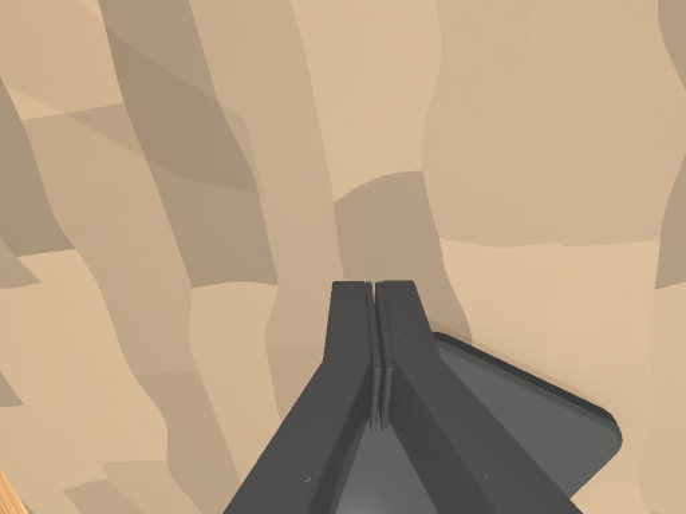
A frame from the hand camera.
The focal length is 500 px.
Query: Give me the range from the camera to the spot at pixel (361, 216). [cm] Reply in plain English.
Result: The range from the camera to the spot at pixel (361, 216) is 14.7 cm.
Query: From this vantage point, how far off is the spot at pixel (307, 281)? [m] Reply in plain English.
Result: From where the picture was taken, the spot at pixel (307, 281) is about 0.160 m away.
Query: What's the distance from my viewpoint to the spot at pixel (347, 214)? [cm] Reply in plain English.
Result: In camera coordinates, the spot at pixel (347, 214) has a depth of 14.8 cm.
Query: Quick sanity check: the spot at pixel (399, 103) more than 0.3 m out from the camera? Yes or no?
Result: No
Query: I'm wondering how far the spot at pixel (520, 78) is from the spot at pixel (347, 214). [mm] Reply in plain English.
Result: The actual distance between the spot at pixel (347, 214) and the spot at pixel (520, 78) is close to 58 mm.
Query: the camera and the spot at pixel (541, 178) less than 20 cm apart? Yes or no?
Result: Yes
